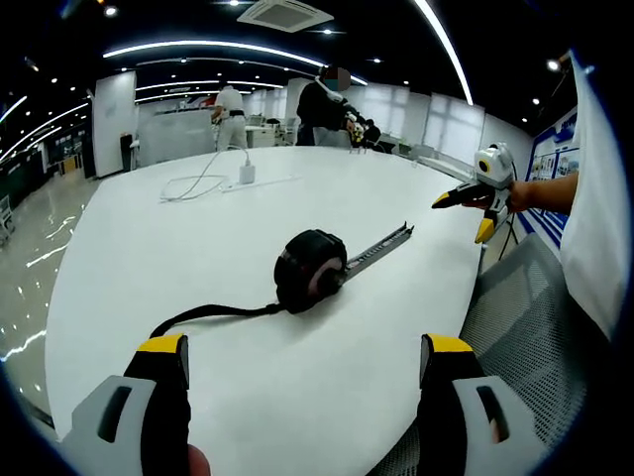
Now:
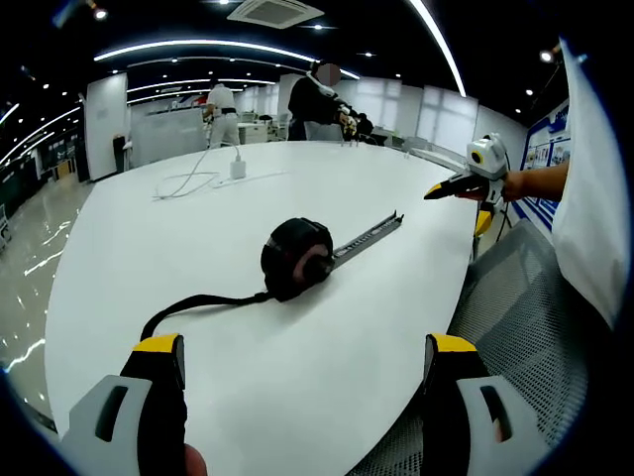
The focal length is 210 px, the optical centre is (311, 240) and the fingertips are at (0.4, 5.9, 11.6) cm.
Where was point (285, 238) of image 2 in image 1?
[301, 251]
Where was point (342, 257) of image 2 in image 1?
[354, 269]
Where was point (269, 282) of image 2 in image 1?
[281, 293]
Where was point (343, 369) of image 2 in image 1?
[354, 381]
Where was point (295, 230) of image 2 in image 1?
[311, 243]
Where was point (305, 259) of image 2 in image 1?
[320, 272]
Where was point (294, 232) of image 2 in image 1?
[310, 245]
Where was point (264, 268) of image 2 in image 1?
[277, 279]
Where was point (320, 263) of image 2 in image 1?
[334, 276]
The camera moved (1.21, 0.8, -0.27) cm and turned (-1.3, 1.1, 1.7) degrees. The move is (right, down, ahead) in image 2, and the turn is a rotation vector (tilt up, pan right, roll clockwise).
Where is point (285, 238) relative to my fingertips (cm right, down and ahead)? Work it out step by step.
Same point in image 1: (301, 251)
Lens distortion: small
Without the rotation = (301, 251) rotated by (1.3, -1.1, -1.7) degrees = (297, 247)
Parallax in x = 297 - 285 = 12 px
Pixels from centre = 297 - 311 = -14 px
Depth = (focal length * move right - pixels from centre * move ahead) / parallax = (210 * 1.21 - (-14) * (-0.27)) / 12 = (254.1 - 3.78) / 12 = 250.32 / 12 = 20.9 cm
Right of the camera = (x - centre x) * depth / focal length = (285 - 311) * 20.9 / 210 = -2.6 cm
Down from the camera = (y - centre y) * depth / focal length = (238 - 240) * 20.9 / 210 = -0.2 cm
From the fingertips = (right, down, depth) - fingertips = (-2.6, -0.2, 20.9) - (0.4, 5.9, 11.6) = (-3.0, -6.1, 9.3) cm
Between the fingers? no
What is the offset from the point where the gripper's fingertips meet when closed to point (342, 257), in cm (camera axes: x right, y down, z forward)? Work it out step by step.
Same point in image 1: (354, 269)
Lens distortion: small
Without the rotation = (354, 269) rotated by (1.3, -1.1, -1.7) degrees = (350, 263)
Parallax in x = 350 - 342 = 8 px, too small to triangulate
Estimated depth ≈ 30.5 cm
Right of the camera = (x - centre x) * depth / focal length = (342 - 311) * 30.5 / 210 = 4.5 cm
Down from the camera = (y - centre y) * depth / focal length = (257 - 240) * 30.5 / 210 = 2.5 cm
From the fingertips = (right, down, depth) - fingertips = (4.5, 2.5, 30.5) - (0.4, 5.9, 11.6) = (4.1, -3.4, 18.9) cm
Between the fingers? no
